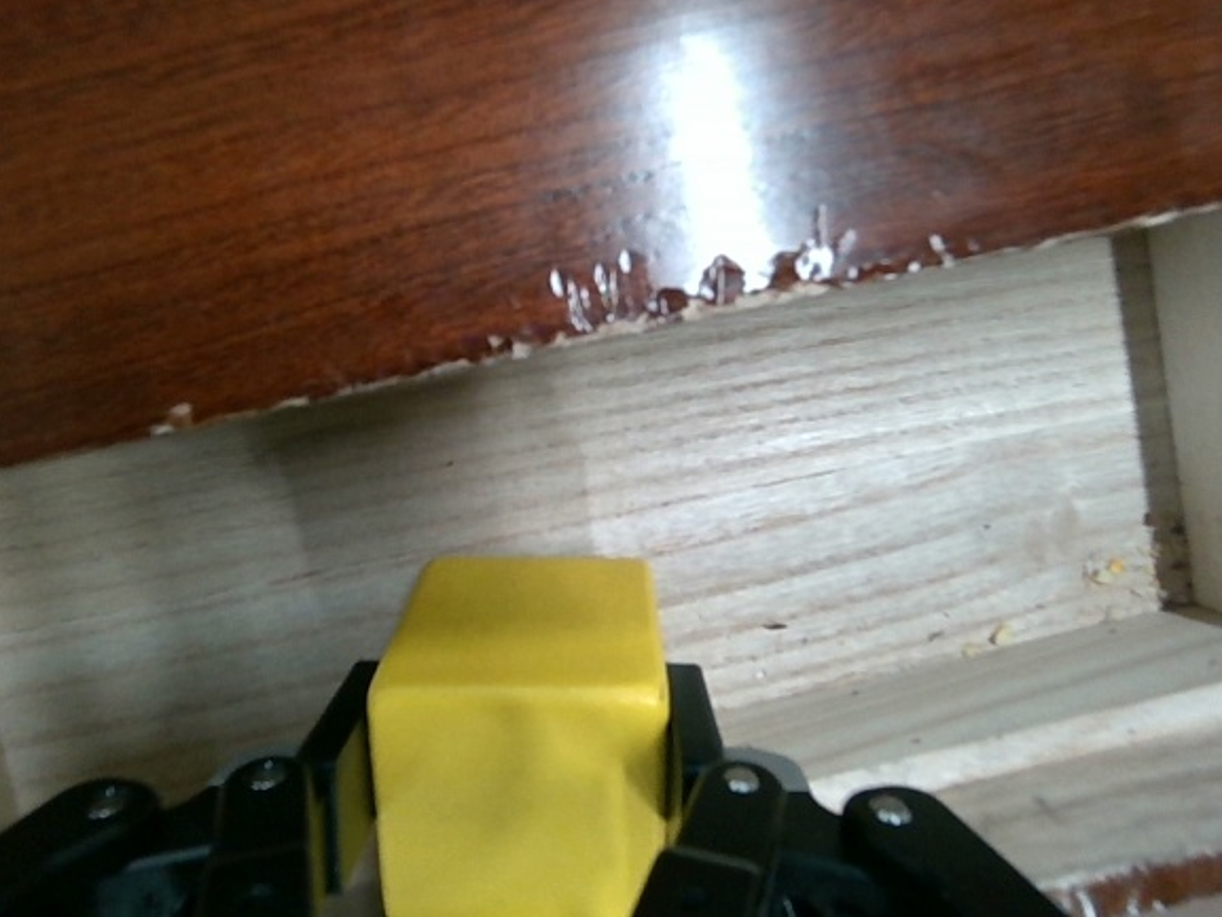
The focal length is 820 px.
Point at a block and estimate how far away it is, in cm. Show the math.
Pixel: (519, 729)
Endpoints: (369, 736), (666, 736)
Span in the image = 666 - 369 = 297 px
Physical span ≈ 4.7 cm
Distance = focal length · physical span / span in the image = 820 · 4.7 / 297 = 13.0 cm
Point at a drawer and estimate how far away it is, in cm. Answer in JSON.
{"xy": [856, 452], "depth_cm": 20.7}
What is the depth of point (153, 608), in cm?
19.5
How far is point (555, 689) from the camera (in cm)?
13.0
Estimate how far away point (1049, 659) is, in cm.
20.5
